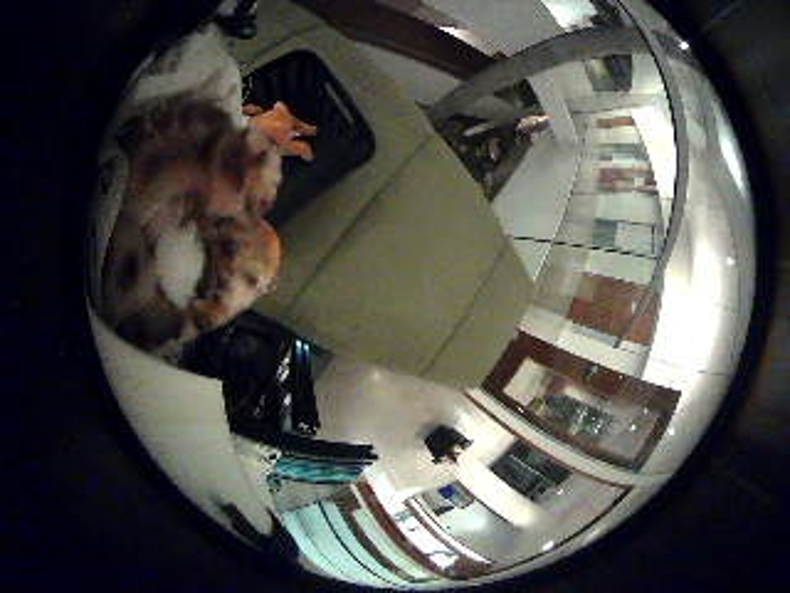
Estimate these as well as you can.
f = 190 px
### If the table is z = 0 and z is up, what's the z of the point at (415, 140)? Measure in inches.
About 0.0 inches.

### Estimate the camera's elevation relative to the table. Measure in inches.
About 19.2 inches.

